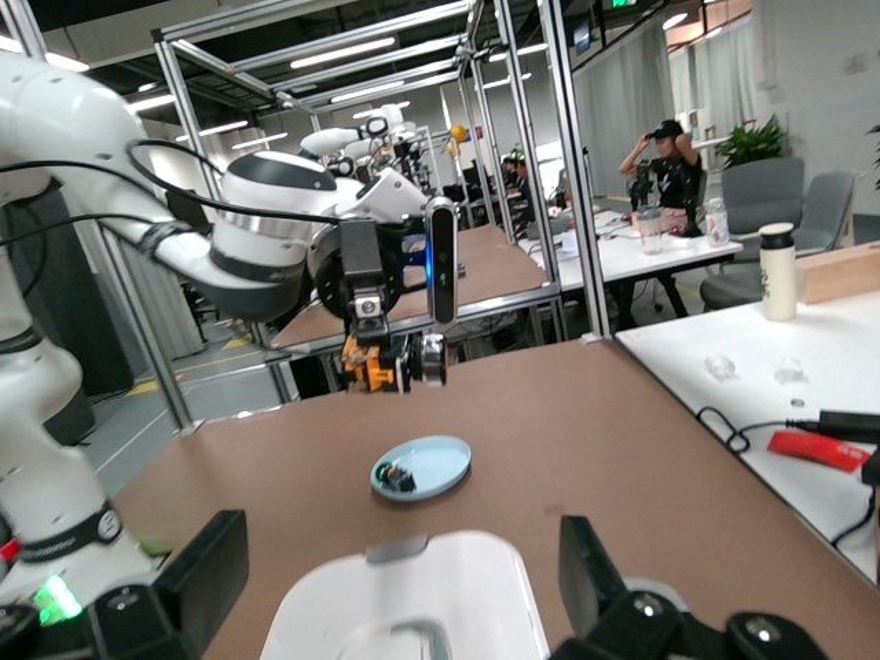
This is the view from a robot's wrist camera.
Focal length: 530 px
Operator: Can you tell how far the switch near (389, 363) is from the camera? Roughly is fine. Reply in plain English.
Robot: The estimated depth of the switch near (389, 363) from the camera is 18 inches.
Operator: how far ahead along the gripper direction is the box near (413, 604)
Roughly is fine. Reply in plain English.
Robot: The fingertips would draw level with the box near (413, 604) after a forward move of 11 inches.
Operator: Must the end effector translate rightward to align with the switch near (389, 363)? Return a boolean.
Robot: False
